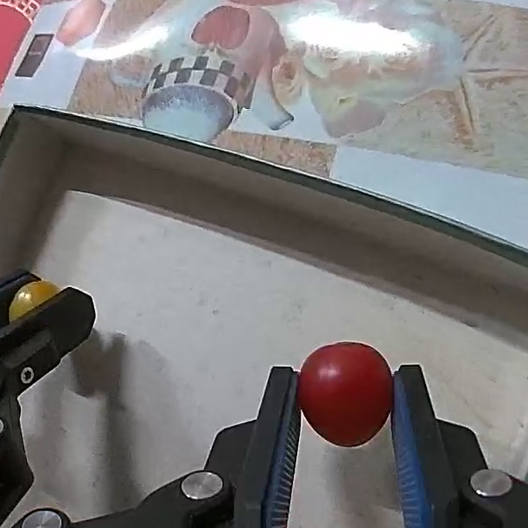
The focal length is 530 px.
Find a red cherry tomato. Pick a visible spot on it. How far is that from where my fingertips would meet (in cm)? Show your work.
Where the fingertips would meet: at (346, 396), depth ~ 12.9 cm
Red cherry tomato: at (343, 379), depth ~ 10.9 cm
Ahead = object depth - fingertip depth = 10.9 - 12.9 = -2.0 cm
Right of the fingertips ~ -0.1 cm
Down from the fingertips ~ -0.9 cm
Distance = sqrt(ahead**2 + right**2 + down**2) = sqrt((-2.0)**2 + (-0.1)**2 + (-0.9)**2) = 2.2 cm
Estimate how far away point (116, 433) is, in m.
0.167
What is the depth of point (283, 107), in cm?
18.0
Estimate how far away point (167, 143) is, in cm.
15.4
